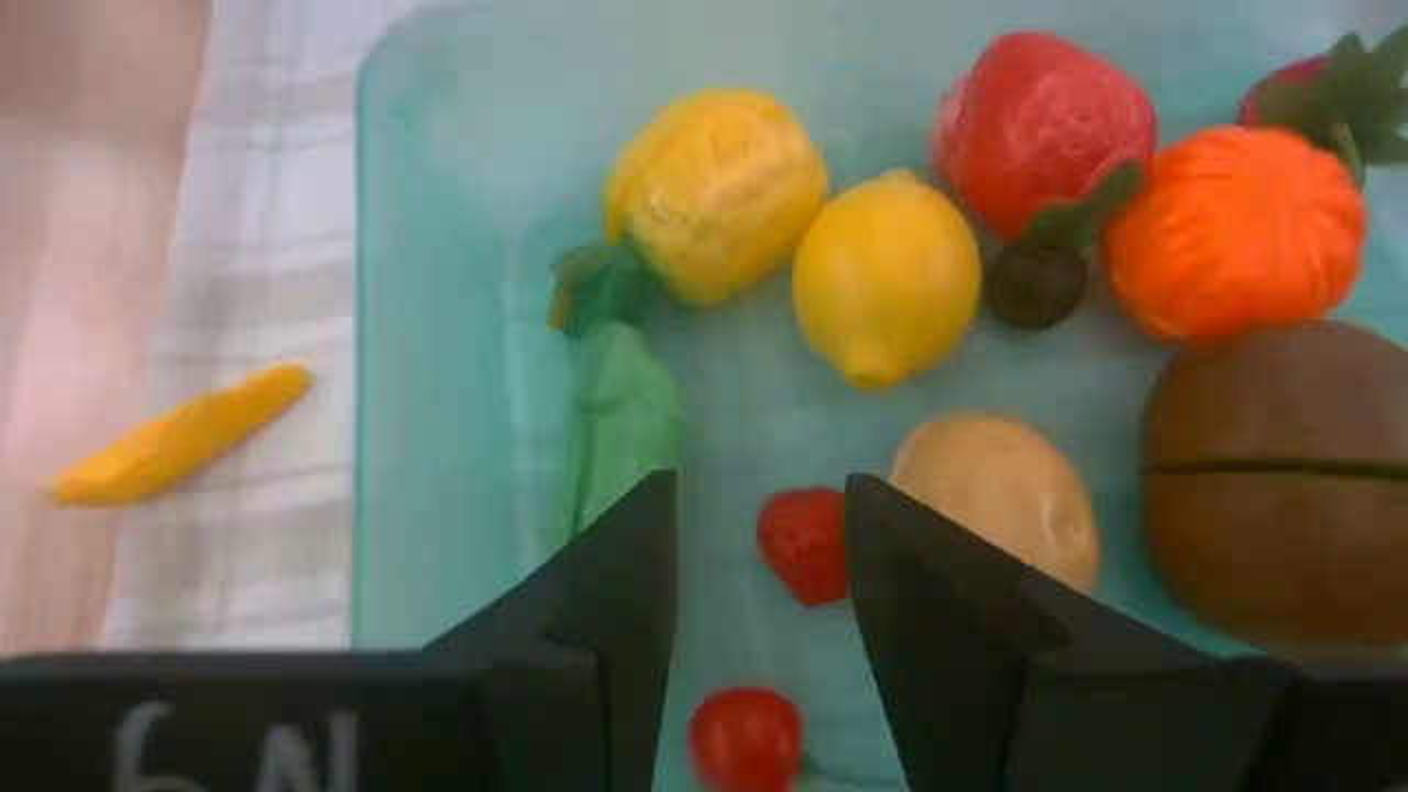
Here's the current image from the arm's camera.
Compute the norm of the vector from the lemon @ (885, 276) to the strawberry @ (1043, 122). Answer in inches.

1.8 inches.

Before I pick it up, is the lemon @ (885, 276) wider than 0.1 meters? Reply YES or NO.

NO.

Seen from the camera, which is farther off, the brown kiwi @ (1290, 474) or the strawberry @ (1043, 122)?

The strawberry.

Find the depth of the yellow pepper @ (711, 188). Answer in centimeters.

16.6 centimeters.

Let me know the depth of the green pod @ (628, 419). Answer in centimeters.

16.1 centimeters.

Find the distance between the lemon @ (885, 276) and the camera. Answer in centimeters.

15.8 centimeters.

